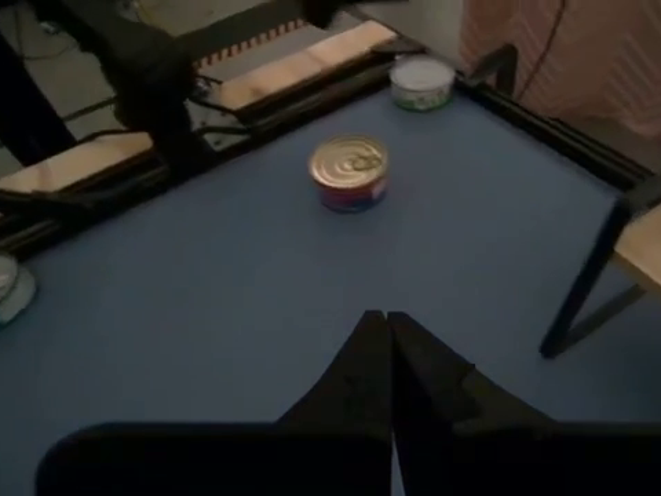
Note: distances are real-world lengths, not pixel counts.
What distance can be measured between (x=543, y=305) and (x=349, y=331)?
175 mm

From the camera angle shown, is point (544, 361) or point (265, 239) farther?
point (265, 239)

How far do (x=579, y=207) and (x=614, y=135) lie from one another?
1.53 m

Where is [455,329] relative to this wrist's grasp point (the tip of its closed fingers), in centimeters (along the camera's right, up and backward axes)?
(9.5, -5.3, -28.2)

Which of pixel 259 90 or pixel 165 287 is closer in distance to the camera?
pixel 165 287

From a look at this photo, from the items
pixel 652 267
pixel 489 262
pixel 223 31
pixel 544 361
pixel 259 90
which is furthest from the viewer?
pixel 223 31

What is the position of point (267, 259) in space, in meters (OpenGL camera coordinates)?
(-0.064, -0.012, -0.470)

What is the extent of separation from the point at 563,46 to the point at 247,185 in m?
1.55

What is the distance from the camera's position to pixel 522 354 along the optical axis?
0.37 meters

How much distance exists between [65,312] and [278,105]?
1.202ft

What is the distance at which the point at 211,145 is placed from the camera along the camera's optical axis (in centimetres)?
57.1

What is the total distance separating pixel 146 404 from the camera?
0.39m

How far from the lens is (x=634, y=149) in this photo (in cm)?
161.9

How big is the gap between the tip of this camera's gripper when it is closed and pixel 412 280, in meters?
0.33

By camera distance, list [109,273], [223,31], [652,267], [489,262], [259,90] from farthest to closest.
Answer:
1. [223,31]
2. [259,90]
3. [109,273]
4. [489,262]
5. [652,267]

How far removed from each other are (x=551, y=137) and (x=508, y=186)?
0.09 metres

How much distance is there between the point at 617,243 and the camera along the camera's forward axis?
24.7 centimetres

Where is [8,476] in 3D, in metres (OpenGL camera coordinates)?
(-0.258, -0.183, -0.368)

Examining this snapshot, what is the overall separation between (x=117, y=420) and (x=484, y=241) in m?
0.37

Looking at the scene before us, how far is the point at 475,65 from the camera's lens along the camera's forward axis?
594mm

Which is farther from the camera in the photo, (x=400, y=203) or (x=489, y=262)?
(x=400, y=203)

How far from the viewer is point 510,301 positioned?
15.77 inches

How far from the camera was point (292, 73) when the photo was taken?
2.194ft

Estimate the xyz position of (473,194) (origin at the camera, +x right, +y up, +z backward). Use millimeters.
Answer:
(156, 58, -487)

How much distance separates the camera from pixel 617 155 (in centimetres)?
47.4

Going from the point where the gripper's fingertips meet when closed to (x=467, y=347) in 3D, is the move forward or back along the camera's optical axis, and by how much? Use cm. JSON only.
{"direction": "forward", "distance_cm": 27.1}

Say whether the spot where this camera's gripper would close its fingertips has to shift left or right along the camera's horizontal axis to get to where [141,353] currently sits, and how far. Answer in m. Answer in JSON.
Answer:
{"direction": "left", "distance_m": 0.189}
